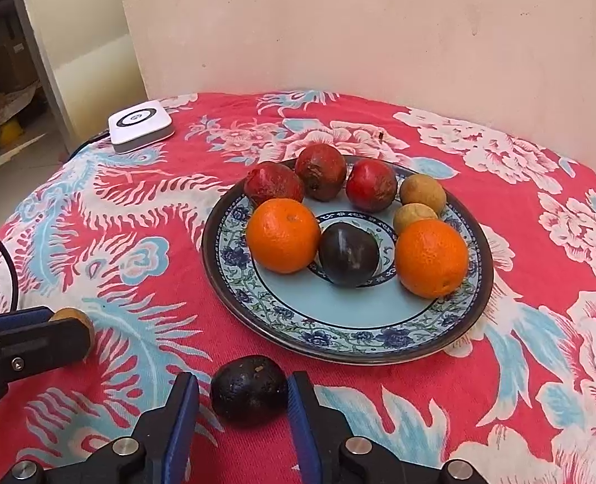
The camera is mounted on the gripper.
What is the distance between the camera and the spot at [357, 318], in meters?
Looks like 0.144m.
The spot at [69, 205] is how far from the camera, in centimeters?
Roughly 21.8cm from the viewpoint.
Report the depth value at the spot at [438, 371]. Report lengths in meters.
Roughly 0.128m.
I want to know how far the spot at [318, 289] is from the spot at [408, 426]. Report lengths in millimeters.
Looks like 73mm.
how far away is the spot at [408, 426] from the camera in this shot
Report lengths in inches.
I'd estimate 4.4in.
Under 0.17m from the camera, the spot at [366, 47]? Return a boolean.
false
